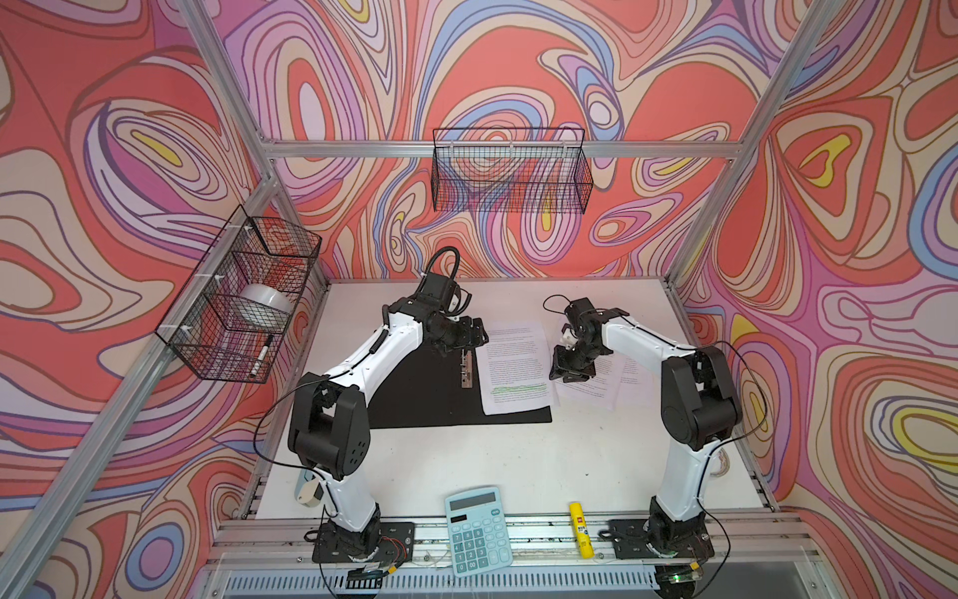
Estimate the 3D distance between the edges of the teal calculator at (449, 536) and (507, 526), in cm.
11.9
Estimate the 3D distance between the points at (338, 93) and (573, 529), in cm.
110.0
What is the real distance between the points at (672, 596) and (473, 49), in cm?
117.4
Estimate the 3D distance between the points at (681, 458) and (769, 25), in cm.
89.5
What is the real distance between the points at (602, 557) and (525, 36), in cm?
108.8
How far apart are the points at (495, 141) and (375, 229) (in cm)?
44.9
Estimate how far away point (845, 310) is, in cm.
68.1
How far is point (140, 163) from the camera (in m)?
0.608
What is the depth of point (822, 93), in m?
0.732
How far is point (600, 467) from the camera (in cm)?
85.8
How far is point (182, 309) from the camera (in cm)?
66.0
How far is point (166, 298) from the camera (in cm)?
64.8
